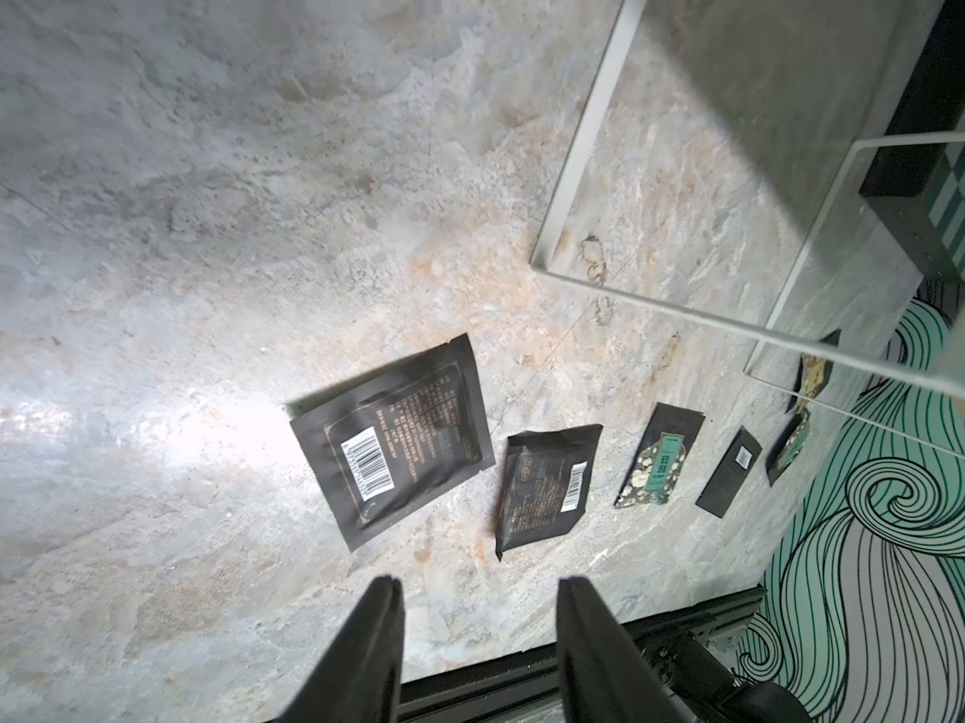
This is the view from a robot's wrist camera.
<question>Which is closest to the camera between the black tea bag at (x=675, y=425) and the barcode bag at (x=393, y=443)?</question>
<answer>the barcode bag</answer>
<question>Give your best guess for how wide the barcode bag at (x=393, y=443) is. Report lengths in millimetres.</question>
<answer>88 millimetres</answer>
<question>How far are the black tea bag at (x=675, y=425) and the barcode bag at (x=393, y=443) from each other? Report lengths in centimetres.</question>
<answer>24.7 centimetres</answer>
